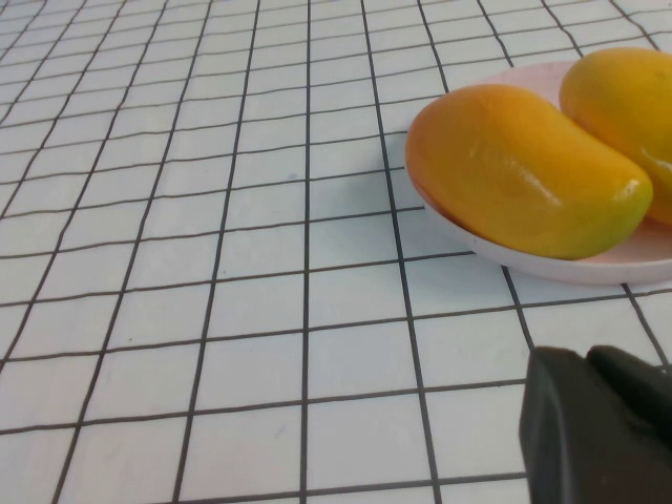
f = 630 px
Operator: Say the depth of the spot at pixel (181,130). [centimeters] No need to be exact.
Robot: 46 cm
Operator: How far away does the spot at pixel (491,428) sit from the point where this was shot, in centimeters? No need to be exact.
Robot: 25 cm
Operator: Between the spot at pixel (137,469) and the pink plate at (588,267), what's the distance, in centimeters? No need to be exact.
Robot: 21 cm
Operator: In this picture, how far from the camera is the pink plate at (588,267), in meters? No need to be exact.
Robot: 0.28 m
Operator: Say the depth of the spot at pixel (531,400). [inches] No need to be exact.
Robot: 4 in
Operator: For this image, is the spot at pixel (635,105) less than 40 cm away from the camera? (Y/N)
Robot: Y
